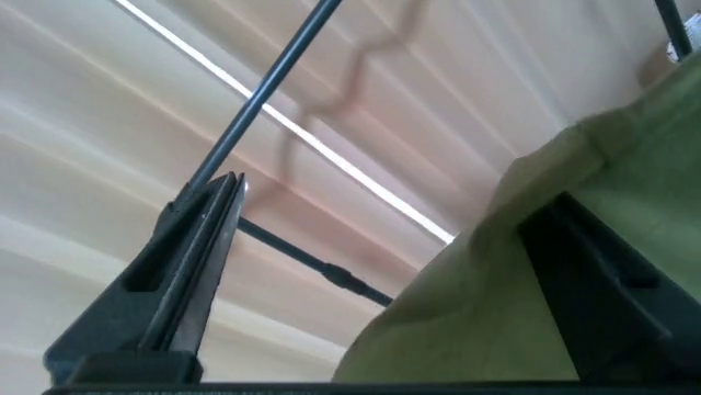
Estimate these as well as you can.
Could you estimate how far point 121,236 is from the camera?
66.3 cm
checking depth order, point 459,190 or point 260,90 nearer the camera?
Point 260,90
Distance of point 448,76 from the lens?
76.6 cm
What's the distance from my viewpoint to point 295,59?
47.3 cm
For point 244,80 and point 242,132, whose distance to the camera is larger?
Point 244,80
Estimate the true distance between point 448,76 and point 121,236.
71.9 cm
Can you estimate how far point 260,90 is from point 242,132?
6.1 cm
